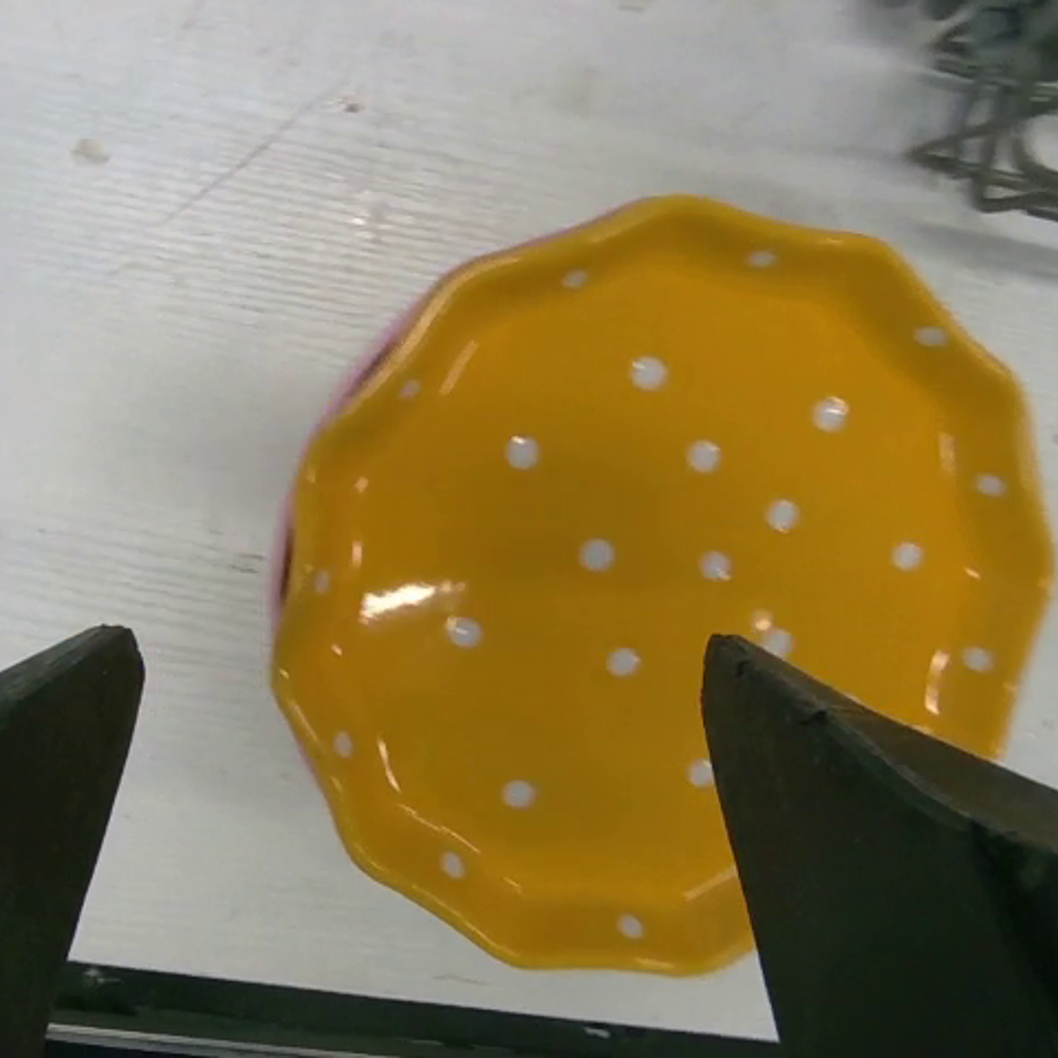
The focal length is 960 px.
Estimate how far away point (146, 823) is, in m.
0.294
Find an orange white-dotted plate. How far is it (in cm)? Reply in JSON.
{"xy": [673, 439], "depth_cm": 23.5}
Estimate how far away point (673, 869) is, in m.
0.262
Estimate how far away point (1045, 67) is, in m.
0.272
